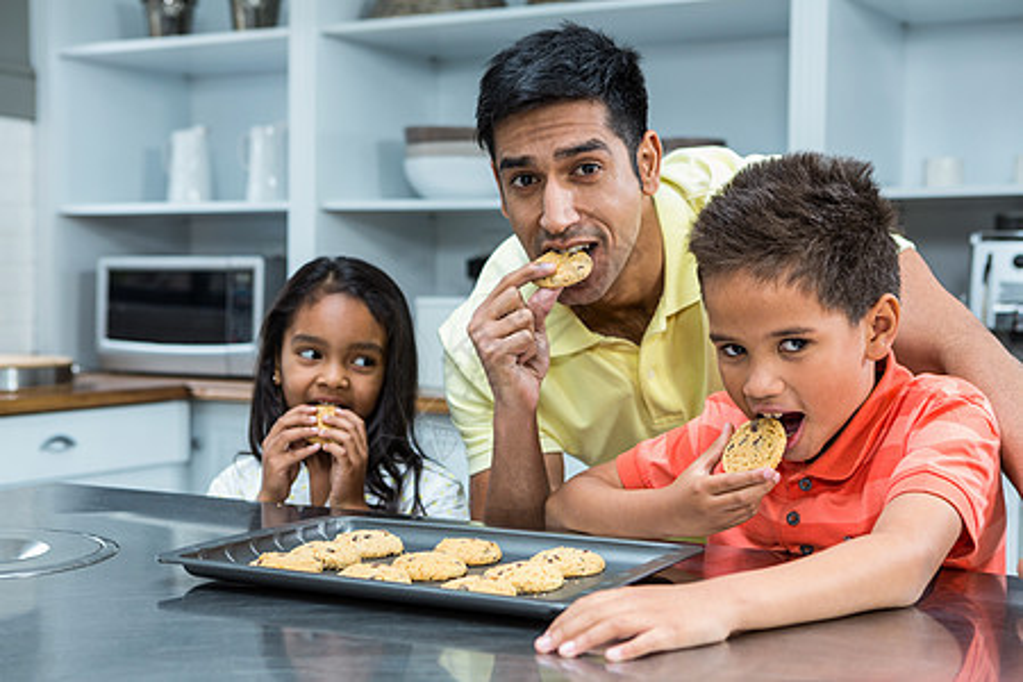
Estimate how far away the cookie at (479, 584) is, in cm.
99.7
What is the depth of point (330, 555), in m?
1.130
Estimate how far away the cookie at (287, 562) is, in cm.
107.9
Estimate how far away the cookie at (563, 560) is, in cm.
109.0
